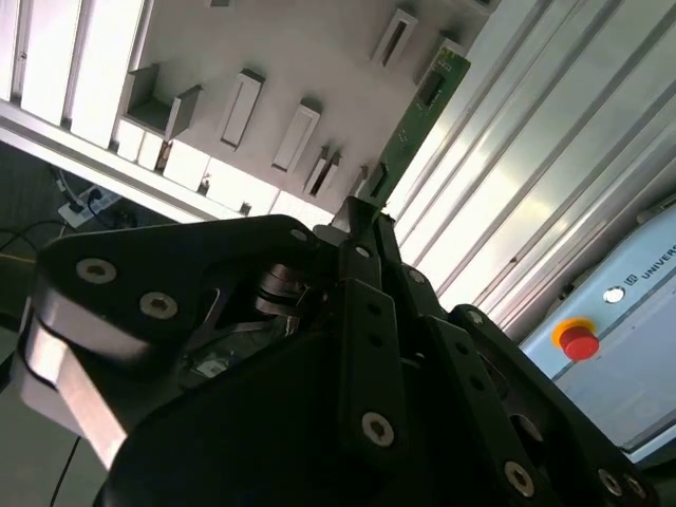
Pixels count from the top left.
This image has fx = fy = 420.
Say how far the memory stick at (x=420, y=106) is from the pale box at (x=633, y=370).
Approximately 39.4 cm
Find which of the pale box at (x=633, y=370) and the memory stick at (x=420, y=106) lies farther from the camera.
The pale box
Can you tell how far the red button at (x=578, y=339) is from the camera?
Approximately 35.3 cm
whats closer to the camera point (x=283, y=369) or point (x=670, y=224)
Point (x=283, y=369)
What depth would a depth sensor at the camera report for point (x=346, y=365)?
Approximately 7.3 cm
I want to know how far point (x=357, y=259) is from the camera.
Approximately 11.6 cm
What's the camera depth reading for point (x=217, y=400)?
Approximately 6.4 cm
